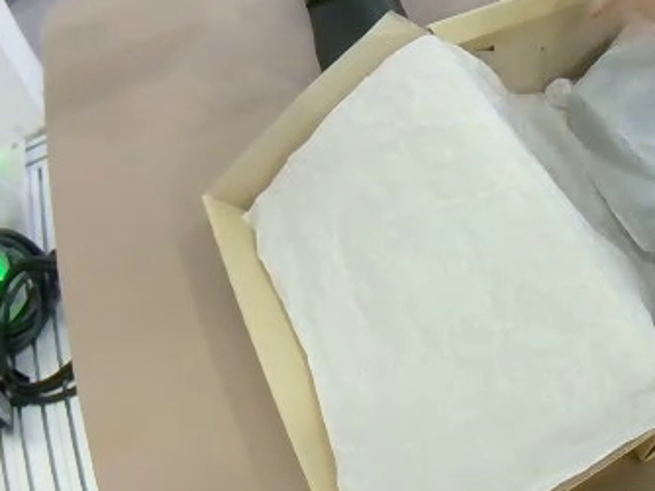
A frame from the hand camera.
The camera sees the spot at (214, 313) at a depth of 554 mm.
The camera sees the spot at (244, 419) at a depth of 500 mm.
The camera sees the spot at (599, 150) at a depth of 532 mm.
